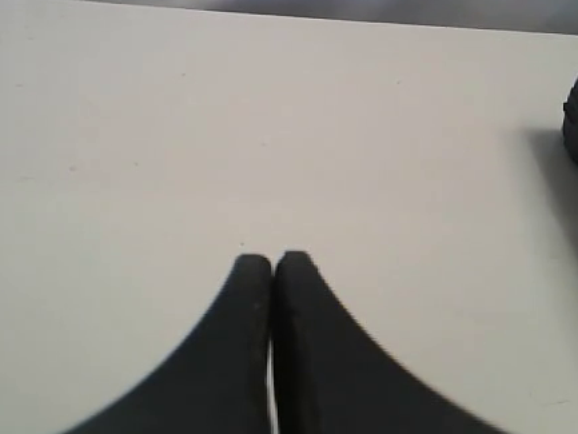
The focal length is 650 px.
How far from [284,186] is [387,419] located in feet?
1.22

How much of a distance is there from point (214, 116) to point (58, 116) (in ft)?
0.39

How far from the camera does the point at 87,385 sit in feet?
1.03

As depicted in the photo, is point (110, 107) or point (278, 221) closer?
point (278, 221)

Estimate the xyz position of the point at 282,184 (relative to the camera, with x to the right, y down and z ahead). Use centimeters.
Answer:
(-0.4, -2.1, 43.9)

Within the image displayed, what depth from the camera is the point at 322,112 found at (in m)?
0.51

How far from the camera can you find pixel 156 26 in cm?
62.1

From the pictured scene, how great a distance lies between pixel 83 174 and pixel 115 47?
0.19 metres

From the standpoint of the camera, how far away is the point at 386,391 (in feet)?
0.24

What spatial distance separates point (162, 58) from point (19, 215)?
0.23m

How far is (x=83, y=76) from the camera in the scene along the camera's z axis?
1.757 ft

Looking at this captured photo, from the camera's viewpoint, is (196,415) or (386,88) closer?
(196,415)

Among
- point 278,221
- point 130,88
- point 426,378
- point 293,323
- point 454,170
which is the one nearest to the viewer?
point 293,323

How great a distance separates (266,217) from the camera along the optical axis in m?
0.41

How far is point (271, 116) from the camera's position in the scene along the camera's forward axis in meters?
0.50

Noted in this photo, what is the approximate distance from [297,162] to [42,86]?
0.23 metres

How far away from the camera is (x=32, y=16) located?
2.034 feet

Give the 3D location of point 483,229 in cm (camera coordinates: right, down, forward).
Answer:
(12.1, 0.7, 41.6)

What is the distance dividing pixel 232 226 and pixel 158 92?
6.91 inches

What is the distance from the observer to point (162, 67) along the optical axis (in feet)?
1.82

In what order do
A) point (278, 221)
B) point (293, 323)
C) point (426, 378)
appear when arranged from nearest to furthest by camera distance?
point (293, 323), point (426, 378), point (278, 221)

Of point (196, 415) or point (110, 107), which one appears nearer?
point (196, 415)

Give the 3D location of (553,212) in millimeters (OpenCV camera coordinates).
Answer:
(170, -3, 433)
